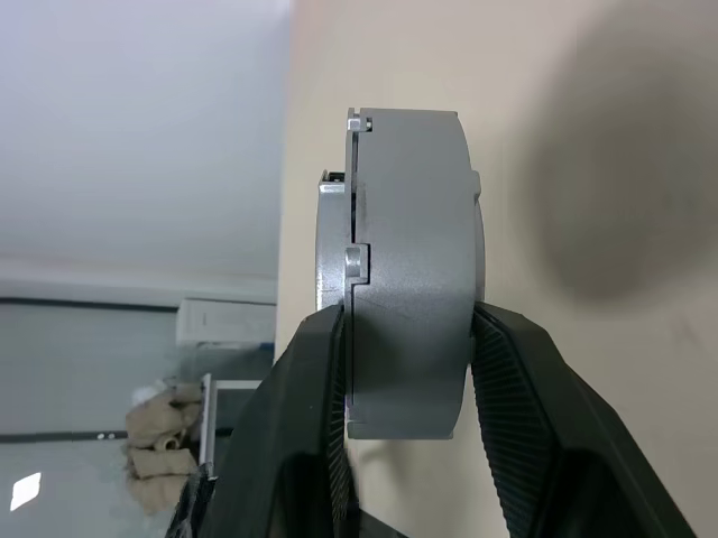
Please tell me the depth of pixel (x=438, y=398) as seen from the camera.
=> 9.4 cm.
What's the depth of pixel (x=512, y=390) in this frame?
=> 7.2 cm.
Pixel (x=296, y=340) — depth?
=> 7.6 cm.
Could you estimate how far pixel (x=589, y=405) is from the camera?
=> 6.5 cm.
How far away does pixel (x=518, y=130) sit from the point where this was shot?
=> 20.1 cm.
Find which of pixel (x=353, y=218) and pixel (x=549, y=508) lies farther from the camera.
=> Pixel (x=353, y=218).
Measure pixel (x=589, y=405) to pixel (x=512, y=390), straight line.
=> 1.1 cm.
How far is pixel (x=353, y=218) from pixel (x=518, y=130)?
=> 14.1 cm.
